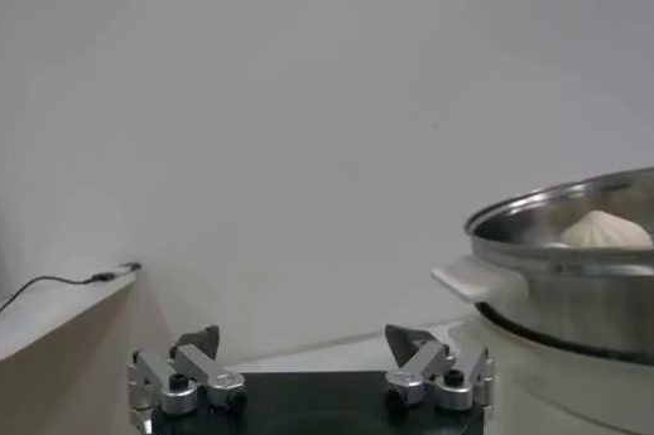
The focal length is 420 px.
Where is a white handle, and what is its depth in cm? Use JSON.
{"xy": [477, 280], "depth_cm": 31.9}
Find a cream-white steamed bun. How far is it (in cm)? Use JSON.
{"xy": [601, 230], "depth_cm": 38.3}
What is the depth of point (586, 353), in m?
0.267
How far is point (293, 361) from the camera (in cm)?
70.1
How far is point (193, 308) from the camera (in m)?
0.749
